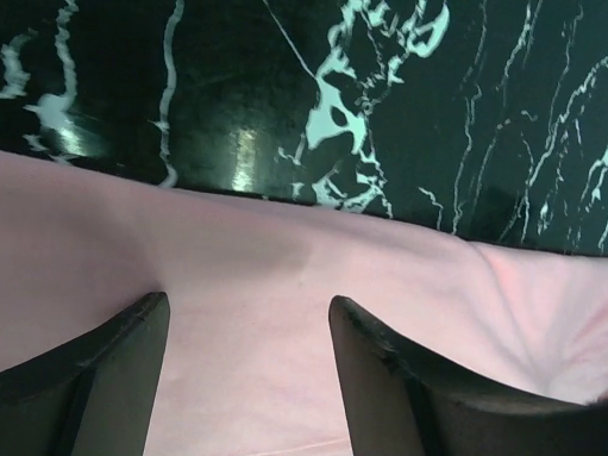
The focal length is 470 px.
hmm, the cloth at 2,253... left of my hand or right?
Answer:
left
